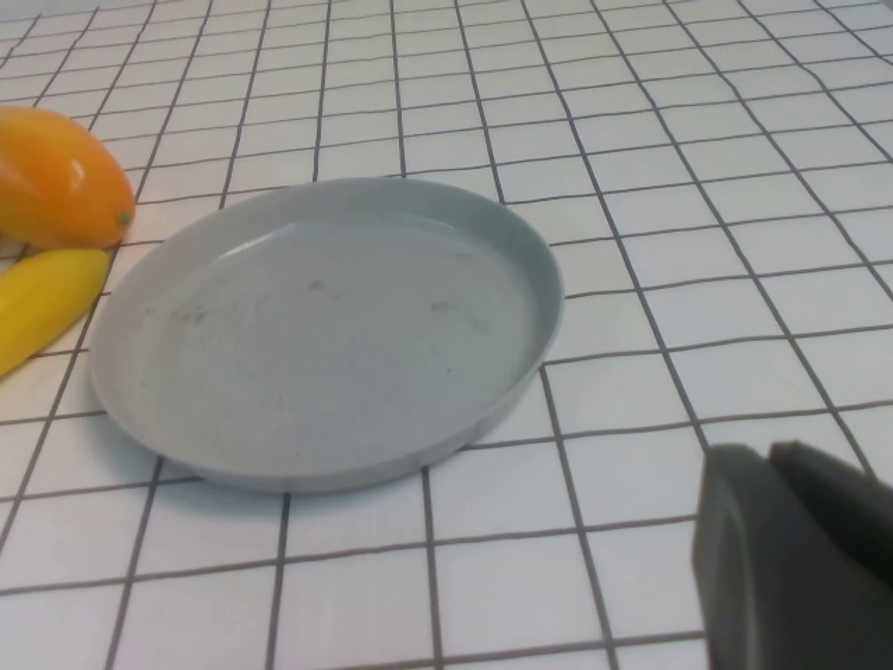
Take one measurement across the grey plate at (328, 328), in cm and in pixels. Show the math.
Actual span ≈ 18.9 cm
Opposite edges: (91, 374), (562, 299)
Span in the image = √((562 − 91)² + (374 − 299)²) = 477 px
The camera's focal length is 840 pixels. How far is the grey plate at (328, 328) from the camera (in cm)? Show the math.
Distance = focal length × actual span / span in the image = 840 × 18.9 / 477 = 33.3 cm
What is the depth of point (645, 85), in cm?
50.3
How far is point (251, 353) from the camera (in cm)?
35.1
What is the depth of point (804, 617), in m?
0.07
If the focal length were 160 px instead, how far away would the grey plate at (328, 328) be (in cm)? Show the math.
Distance = focal length × actual span / span in the image = 160 × 18.9 / 477 = 6.3 cm
